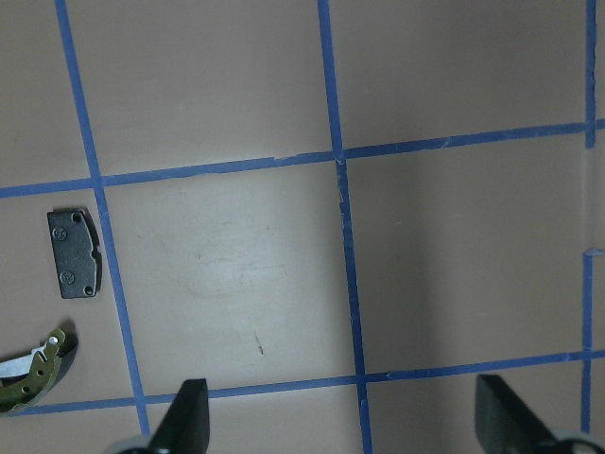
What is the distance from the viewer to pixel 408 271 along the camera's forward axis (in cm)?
44.9

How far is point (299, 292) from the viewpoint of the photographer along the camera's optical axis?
17.84 inches

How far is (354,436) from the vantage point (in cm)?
48.5

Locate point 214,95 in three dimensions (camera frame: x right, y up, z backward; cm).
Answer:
(-8.6, 12.7, -41.6)

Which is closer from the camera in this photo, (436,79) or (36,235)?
(436,79)

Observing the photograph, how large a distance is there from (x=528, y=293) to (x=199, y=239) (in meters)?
0.342

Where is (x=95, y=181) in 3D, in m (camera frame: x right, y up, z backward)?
(-0.206, 0.047, -0.431)

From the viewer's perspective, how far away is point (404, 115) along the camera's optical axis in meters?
0.419

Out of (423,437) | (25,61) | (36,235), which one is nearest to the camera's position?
(25,61)

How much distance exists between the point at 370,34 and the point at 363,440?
42.2 centimetres

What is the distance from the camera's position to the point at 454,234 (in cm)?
44.1

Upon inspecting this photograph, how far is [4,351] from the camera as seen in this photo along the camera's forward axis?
0.465 metres

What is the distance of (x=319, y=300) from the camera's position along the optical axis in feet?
1.492

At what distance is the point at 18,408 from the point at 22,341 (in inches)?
2.63

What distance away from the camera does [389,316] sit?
45.8cm

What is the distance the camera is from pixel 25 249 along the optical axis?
0.444 meters

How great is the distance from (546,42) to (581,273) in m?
0.231

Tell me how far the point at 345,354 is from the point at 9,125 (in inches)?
15.92

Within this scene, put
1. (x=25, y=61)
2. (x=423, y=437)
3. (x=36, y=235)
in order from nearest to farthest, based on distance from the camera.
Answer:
(x=25, y=61) → (x=36, y=235) → (x=423, y=437)

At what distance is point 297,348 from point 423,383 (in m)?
0.141

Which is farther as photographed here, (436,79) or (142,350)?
(142,350)

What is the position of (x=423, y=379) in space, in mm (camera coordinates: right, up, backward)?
(127, -162, -472)

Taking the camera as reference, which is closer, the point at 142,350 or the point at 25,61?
the point at 25,61
